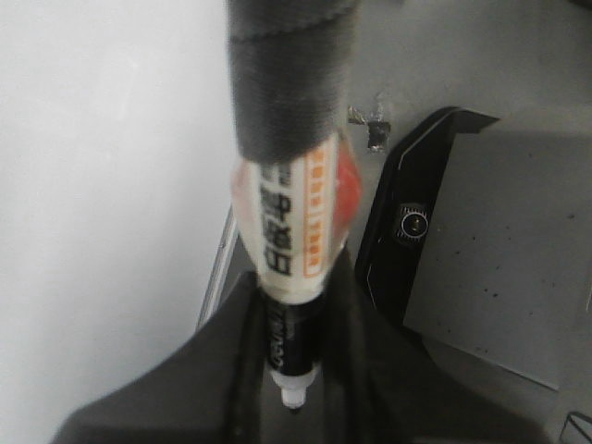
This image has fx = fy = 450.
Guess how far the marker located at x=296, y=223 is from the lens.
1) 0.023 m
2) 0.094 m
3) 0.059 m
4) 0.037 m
2)
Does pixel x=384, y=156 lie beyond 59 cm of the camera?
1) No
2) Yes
2)
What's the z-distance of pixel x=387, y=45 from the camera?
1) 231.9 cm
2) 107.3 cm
2)
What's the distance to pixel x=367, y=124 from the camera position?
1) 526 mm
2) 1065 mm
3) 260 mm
2)
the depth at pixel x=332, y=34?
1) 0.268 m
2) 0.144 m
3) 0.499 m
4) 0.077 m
4)
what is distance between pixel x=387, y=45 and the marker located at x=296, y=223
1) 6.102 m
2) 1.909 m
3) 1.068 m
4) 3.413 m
3)
